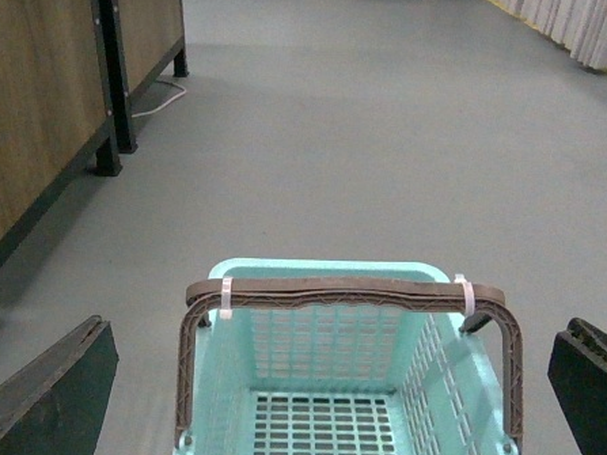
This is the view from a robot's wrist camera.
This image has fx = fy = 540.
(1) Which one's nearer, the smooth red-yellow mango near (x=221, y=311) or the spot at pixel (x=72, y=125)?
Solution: I don't see a smooth red-yellow mango.
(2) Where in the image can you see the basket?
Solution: (x=446, y=391)
